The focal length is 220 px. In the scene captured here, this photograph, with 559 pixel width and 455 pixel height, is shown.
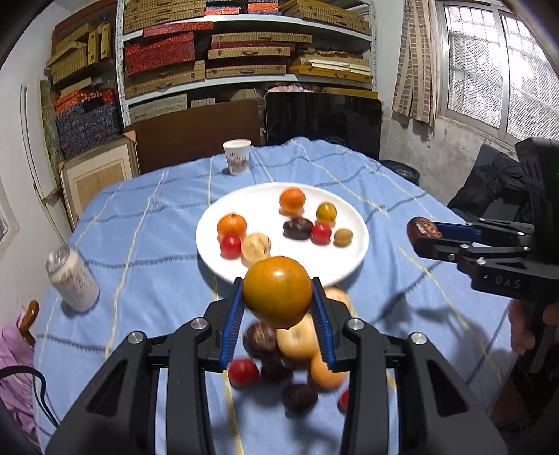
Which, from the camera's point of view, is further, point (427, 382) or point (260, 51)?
point (260, 51)

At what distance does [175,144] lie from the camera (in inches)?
46.33

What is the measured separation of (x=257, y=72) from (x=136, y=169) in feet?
3.26

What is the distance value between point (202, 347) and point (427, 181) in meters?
1.80

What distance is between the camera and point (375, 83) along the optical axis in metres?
1.41

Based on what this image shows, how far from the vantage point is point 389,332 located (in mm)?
204

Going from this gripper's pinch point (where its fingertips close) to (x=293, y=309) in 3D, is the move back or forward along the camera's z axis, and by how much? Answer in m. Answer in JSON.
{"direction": "back", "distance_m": 0.034}

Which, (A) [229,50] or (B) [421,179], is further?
(B) [421,179]

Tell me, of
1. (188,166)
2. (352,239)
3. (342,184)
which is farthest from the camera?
(188,166)

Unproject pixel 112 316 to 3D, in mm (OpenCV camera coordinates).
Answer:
(-226, 119, 215)

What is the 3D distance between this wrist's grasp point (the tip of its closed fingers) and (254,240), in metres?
0.15

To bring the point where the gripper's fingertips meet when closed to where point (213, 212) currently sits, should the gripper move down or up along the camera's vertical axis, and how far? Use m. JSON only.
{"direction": "up", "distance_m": 0.065}

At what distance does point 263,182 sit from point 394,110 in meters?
1.52

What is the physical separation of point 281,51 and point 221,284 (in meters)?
1.46

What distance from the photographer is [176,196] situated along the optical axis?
472mm

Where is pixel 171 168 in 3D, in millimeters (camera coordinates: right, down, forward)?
(-342, -201, 619)

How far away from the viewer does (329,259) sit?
29.6 centimetres

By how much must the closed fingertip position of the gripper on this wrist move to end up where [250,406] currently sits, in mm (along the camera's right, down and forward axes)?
(-24, 130, 21)

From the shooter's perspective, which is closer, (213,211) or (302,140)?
(213,211)

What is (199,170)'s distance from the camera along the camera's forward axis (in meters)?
0.59

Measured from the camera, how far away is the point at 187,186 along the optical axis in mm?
516

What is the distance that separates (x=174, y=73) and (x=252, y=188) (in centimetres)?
116.6

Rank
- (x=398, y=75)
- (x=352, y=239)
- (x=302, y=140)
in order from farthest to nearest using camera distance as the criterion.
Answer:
1. (x=398, y=75)
2. (x=302, y=140)
3. (x=352, y=239)

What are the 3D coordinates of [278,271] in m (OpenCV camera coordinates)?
(0.001, 0.019, 0.101)

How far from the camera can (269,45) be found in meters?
1.01

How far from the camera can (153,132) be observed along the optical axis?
42.85 inches

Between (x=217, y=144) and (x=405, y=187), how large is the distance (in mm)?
1160
